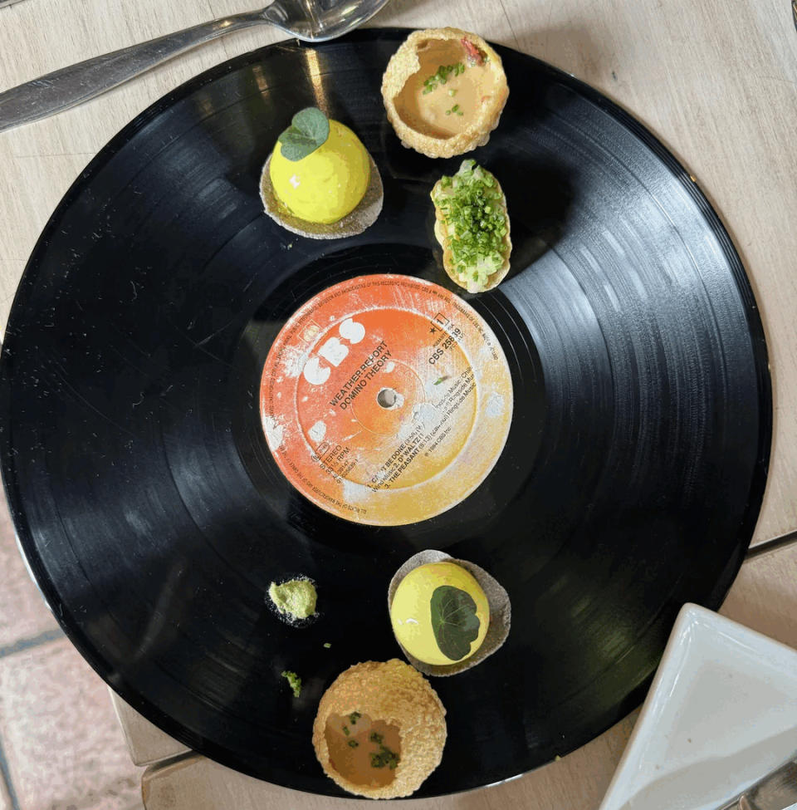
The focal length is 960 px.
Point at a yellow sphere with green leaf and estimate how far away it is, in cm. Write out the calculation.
Pixel: (319, 168)
Opposite edges: (305, 110), (332, 222)
Span in pixels = sqrt((332 - 305)^2 + (222 - 110)^2) = 115 px
Physical span ≈ 4.3 cm
Depth = focal length * physical span / span in pixels = 960 * 4.3 / 115 = 35.9 cm
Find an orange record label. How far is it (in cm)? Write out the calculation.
Pixel: (387, 400)
Opposite edges: (260, 405), (511, 395)
Span in pixels = sqrt((511 - 260)^2 + (405 - 395)^2) = 251 px
Physical span ≈ 10.1 cm
Depth = focal length * physical span / span in pixels = 960 * 10.1 / 251 = 38.6 cm
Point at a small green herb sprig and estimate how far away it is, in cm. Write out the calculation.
Pixel: (305, 134)
Opposite edges: (284, 157), (323, 113)
Span in pixels = sqrt((323 - 284)^2 + (157 - 113)^2) = 59 px
Physical span ≈ 2.1 cm
Depth = focal length * physical span / span in pixels = 960 * 2.1 / 59 = 34.2 cm
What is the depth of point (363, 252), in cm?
38.3
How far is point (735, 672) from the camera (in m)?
0.360
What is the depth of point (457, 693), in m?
0.372
